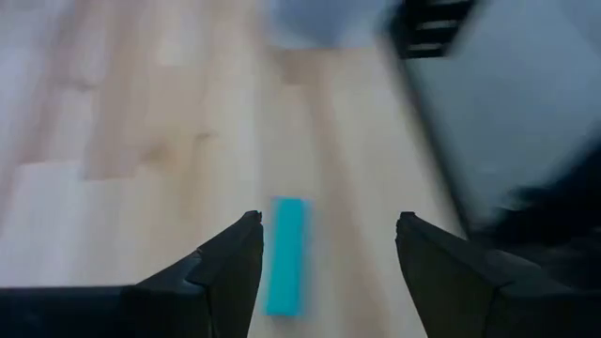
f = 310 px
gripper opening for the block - 0.8 inches
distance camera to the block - 8.2 inches
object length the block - 3.1 inches
